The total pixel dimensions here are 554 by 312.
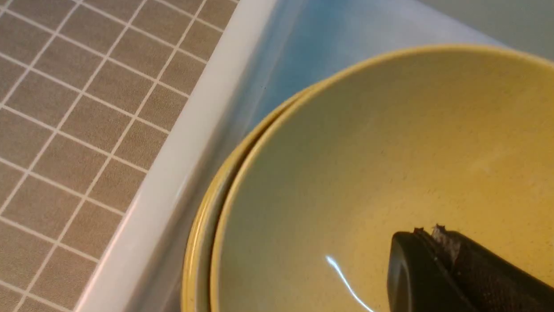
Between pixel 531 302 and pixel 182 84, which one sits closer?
pixel 531 302

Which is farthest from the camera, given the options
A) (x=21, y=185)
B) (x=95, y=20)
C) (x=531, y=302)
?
(x=95, y=20)

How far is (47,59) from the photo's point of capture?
1.175 ft

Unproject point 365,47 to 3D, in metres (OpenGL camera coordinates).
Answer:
(0.096, 0.119, -0.443)

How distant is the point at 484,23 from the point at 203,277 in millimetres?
446

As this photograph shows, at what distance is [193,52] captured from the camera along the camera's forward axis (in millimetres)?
394

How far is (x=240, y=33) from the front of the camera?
0.788 ft

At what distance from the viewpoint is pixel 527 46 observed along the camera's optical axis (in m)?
0.461

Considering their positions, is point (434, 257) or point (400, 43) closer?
point (434, 257)

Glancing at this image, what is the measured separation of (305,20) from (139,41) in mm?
173

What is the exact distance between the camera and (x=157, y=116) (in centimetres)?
36.5

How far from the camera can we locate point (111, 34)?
38.0 centimetres

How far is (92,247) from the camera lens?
316 millimetres

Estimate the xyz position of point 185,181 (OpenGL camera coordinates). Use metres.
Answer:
(-0.047, -0.013, -0.206)

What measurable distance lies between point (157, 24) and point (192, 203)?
0.813 ft

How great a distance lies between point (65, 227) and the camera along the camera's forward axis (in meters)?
0.317

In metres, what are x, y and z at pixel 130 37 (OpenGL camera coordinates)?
(-0.139, 0.112, -0.384)

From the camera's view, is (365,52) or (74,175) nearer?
(74,175)

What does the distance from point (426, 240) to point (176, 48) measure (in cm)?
33.9

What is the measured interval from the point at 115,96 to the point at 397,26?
314mm

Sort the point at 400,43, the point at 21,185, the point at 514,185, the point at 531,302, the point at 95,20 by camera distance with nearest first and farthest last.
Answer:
the point at 531,302, the point at 514,185, the point at 21,185, the point at 95,20, the point at 400,43

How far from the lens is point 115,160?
34.3 cm

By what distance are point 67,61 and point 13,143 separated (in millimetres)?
86
